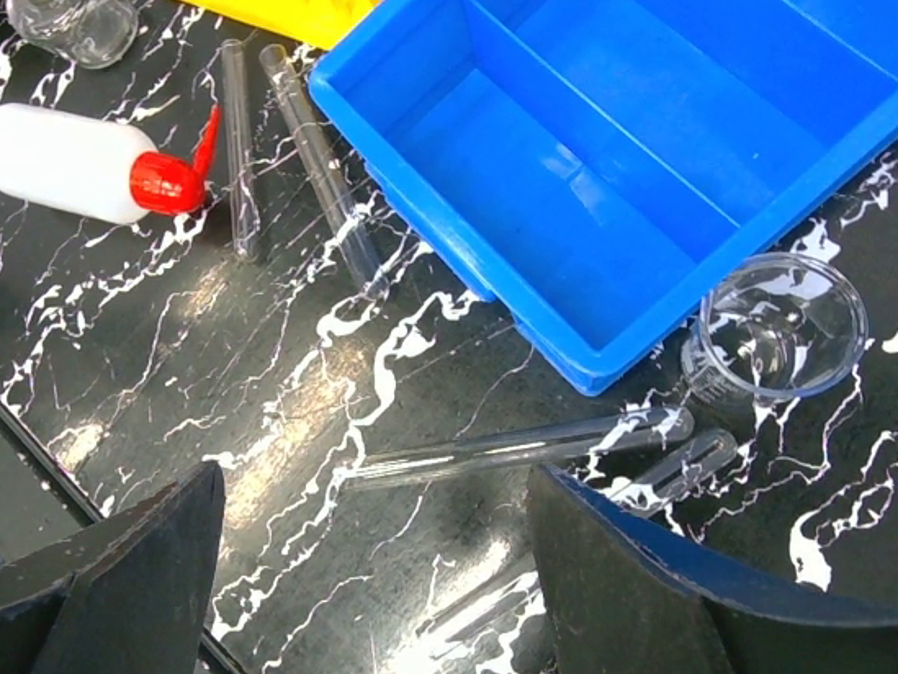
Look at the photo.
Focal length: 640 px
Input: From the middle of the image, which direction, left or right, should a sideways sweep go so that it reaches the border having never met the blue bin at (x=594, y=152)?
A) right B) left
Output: B
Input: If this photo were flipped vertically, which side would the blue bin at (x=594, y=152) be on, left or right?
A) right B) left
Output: A
